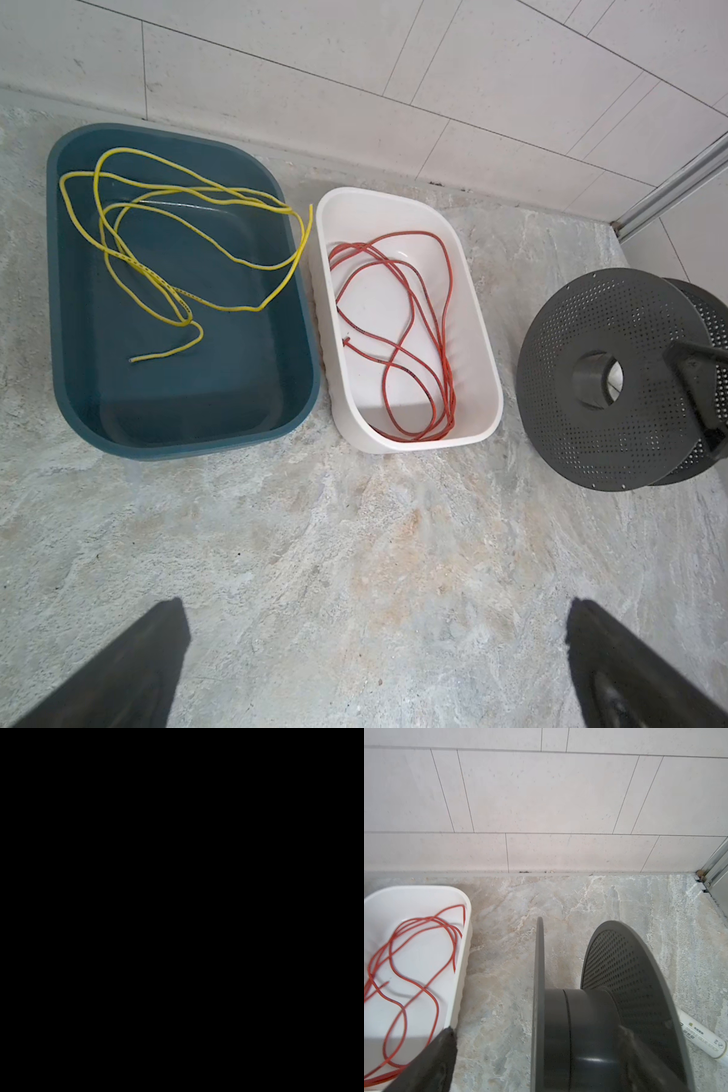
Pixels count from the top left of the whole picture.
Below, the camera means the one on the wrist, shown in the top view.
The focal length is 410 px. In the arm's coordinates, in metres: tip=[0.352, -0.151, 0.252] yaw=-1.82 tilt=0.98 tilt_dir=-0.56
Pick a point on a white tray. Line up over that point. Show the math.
White tray: pixel (477, 330)
Where the gripper would land: (227, 607)
Offset right in the image ≈ 0.199 m
Offset up in the image ≈ 0.231 m
Image right, in the arm's axes = (cos(yaw), sin(yaw)) = (cos(-1.82), sin(-1.82)) = (-0.247, -0.969)
Image up, in the arm's axes = (-sin(yaw), cos(yaw)) = (0.969, -0.247)
Move = offset right × image right + offset up × image up = 0.199 × (-0.247, -0.969) + 0.231 × (0.969, -0.247) = (0.175, -0.250) m
Target = tip + move = (0.352, -0.151) + (0.175, -0.250) = (0.527, -0.401) m
Length of the move = √(0.175² + (-0.250)²) = 0.305 m
Lined up already (within 0.02 m)? 0.305 ≥ 0.02, so no
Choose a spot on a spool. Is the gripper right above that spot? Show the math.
Spool: pixel (569, 410)
Where the gripper would land: (227, 607)
Offset right in the image ≈ 0.306 m
Offset up in the image ≈ 0.167 m
Image right, in the arm's axes = (cos(yaw), sin(yaw)) = (cos(-1.82), sin(-1.82)) = (-0.247, -0.969)
Image up, in the arm's axes = (-sin(yaw), cos(yaw)) = (0.969, -0.247)
Move = offset right × image right + offset up × image up = 0.306 × (-0.247, -0.969) + 0.167 × (0.969, -0.247) = (0.086, -0.338) m
Target = tip + move = (0.352, -0.151) + (0.086, -0.338) = (0.438, -0.489) m
Length of the move = √(0.086² + (-0.338)²) = 0.349 m
Lined up (within 0.02 m)? 0.349 ≥ 0.02, so no
